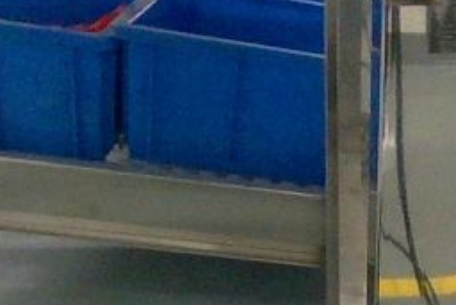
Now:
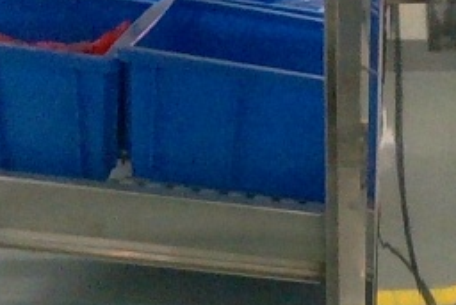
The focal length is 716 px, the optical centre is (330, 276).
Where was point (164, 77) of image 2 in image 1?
[163, 57]
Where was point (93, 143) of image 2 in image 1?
[89, 123]
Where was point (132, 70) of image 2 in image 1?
[130, 49]
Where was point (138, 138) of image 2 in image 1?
[135, 118]
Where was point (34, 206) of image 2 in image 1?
[30, 187]
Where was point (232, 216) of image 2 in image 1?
[231, 199]
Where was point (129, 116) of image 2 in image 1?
[127, 97]
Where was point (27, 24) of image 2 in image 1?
[24, 6]
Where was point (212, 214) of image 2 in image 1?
[211, 197]
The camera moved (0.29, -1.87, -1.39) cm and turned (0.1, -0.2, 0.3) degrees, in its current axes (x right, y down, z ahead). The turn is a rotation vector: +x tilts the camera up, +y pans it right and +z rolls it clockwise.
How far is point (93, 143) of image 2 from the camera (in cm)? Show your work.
Same point in image 1: (89, 123)
Lens distortion: small
Without the rotation = (89, 123) rotated by (-0.1, 0.2, -0.3) degrees = (91, 126)
Parallax in y = 126 − 143 = -17 px
Pixels from centre = 126 − 276 = -150 px
Depth = (focal length × move down − pixels from centre × move ahead) / parallax = (716 × (-1.87) − (-150) × (-1.39)) / (-17) = (-1338.92 − 208.5) / (-17) = -1547.42 / (-17) = 91.0 cm
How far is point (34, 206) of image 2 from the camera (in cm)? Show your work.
Same point in image 1: (30, 187)
Lens distortion: small
Without the rotation = (30, 187) rotated by (-0.1, 0.2, -0.3) degrees = (33, 190)
Parallax in y = 190 − 206 = -16 px
Pixels from centre = 190 − 276 = -86 px
Depth = (focal length × move down − pixels from centre × move ahead) / parallax = (716 × (-1.87) − (-86) × (-1.39)) / (-16) = (-1338.92 − 119.54) / (-16) = -1458.46 / (-16) = 91.2 cm
